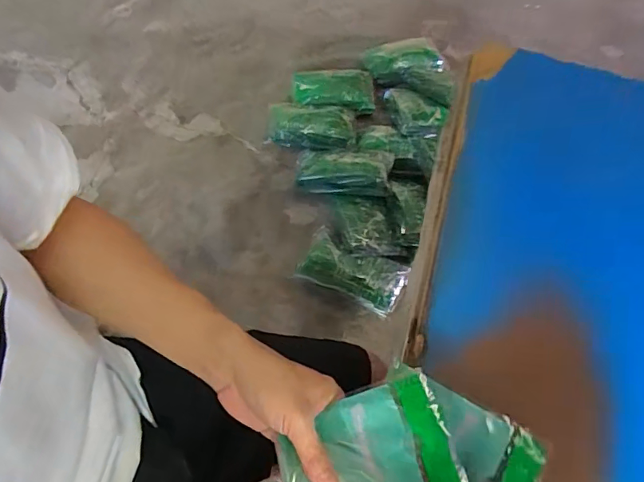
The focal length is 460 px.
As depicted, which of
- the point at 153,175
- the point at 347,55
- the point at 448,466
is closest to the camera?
the point at 448,466

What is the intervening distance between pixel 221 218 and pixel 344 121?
0.471m

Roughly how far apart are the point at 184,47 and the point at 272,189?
2.156 ft

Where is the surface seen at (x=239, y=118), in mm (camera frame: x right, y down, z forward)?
(-265, -391, 1463)

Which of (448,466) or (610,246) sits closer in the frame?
(448,466)

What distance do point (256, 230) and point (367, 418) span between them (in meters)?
0.944

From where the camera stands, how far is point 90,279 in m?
0.393

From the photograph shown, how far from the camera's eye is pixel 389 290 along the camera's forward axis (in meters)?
1.174

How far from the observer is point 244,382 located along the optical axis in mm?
374

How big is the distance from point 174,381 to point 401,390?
14.75 inches

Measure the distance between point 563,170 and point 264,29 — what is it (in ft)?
4.546

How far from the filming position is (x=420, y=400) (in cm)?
38.2

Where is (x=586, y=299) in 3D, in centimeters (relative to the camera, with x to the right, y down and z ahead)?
(29.3, 6.4, 52.5)

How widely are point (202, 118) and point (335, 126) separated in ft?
1.465

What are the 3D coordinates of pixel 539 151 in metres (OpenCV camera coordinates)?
(0.246, -0.102, 0.532)

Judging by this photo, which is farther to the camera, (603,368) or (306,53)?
(306,53)

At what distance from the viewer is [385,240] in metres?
1.217

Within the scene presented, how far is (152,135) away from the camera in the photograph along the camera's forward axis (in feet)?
4.603

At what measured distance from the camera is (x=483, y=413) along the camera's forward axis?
381 millimetres

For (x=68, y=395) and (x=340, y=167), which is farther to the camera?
(x=340, y=167)

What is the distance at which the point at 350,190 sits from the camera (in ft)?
4.153

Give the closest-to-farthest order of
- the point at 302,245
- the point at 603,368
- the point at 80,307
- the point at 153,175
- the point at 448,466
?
the point at 448,466 < the point at 80,307 < the point at 603,368 < the point at 302,245 < the point at 153,175

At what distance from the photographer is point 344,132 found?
53.52 inches
